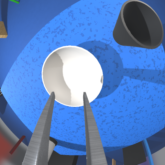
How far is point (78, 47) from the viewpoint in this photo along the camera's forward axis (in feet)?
0.476

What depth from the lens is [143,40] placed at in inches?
3.99

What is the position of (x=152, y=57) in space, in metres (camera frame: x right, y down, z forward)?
(0.185, -0.064, 0.152)

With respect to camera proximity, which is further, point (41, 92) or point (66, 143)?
point (66, 143)

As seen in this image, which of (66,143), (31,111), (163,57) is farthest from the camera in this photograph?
(66,143)

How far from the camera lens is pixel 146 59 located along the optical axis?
0.158m

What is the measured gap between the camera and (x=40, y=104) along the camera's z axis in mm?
254

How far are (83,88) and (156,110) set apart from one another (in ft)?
0.941

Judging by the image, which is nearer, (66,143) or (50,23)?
(50,23)

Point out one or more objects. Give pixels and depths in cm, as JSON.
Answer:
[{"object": "bowl", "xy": [72, 75], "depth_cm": 19.7}, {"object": "cup", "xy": [138, 26], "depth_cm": 10.4}]

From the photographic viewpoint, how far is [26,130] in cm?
168.1

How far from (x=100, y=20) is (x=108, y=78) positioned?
141 millimetres

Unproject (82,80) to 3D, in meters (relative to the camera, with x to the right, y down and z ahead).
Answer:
(0.000, -0.005, 0.198)

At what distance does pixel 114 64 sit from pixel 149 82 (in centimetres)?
12.1

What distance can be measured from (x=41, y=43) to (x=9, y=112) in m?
2.653

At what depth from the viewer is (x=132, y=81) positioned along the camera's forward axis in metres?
0.184

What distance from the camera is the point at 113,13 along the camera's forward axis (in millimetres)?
134

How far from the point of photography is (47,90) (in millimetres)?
190
